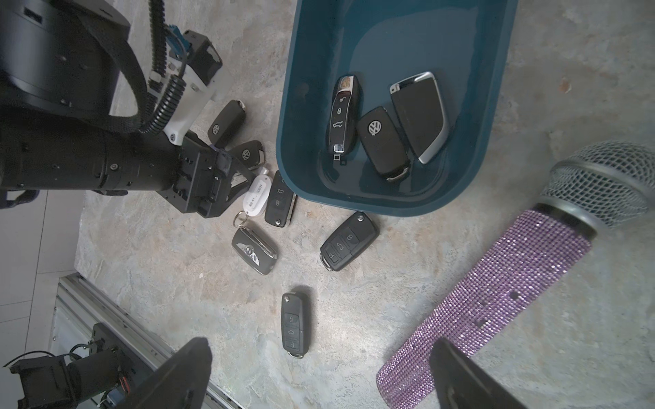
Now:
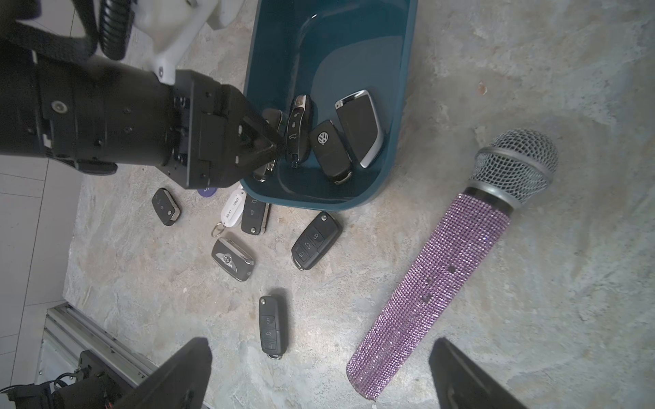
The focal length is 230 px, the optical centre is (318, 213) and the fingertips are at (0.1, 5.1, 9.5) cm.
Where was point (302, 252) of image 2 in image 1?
[333, 252]
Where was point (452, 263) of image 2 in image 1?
[516, 289]
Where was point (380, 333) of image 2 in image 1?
[420, 351]
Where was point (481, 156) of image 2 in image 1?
[566, 170]
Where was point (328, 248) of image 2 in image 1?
[362, 250]
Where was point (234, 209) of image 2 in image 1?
[258, 197]
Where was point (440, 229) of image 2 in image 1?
[503, 248]
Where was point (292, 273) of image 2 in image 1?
[319, 271]
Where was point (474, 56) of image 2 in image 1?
[559, 44]
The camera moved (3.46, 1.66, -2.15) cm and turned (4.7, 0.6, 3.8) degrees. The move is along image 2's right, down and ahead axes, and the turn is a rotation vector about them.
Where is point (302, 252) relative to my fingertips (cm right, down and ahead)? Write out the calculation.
Same point in image 1: (333, 252)
Lens distortion: small
Corrected for the turn = (333, 252) rotated by (-4.7, -0.6, -3.8) degrees = (334, 271)
Disparity in x = 334 - 302 = 32 px
Pixels from centre = 334 - 318 = 16 px
Depth = (focal length * move right - pixels from centre * move ahead) / disparity = (230 * 3.46 - 16 * (-2.15)) / 32 = (795.8 - (-34.4)) / 32 = 830.2 / 32 = 25.9 cm
Right of the camera ~ -1.9 cm
Down from the camera ~ 4.0 cm
Offset = (right, down, depth) - fingertips = (-1.9, 4.0, 25.9) - (0.1, 5.1, 9.5) = (-2.0, -1.1, 16.4) cm
Between the fingers? no
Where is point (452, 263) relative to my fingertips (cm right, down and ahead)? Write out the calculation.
Same point in image 1: (516, 289)
Lens distortion: small
Corrected for the turn = (516, 289) rotated by (-4.7, -0.6, -3.8) degrees = (523, 296)
Disparity in x = 523 - 452 = 71 px
Pixels from centre = 523 - 318 = 205 px
Depth = (focal length * move right - pixels from centre * move ahead) / disparity = (230 * 3.46 - 205 * (-2.15)) / 71 = (795.8 - (-440.75)) / 71 = 1236.55 / 71 = 17.4 cm
Right of the camera ~ 10.1 cm
Down from the camera ~ 3.5 cm
Offset = (right, down, depth) - fingertips = (10.1, 3.5, 17.4) - (0.1, 5.1, 9.5) = (10.0, -1.6, 7.9) cm
Between the fingers? no
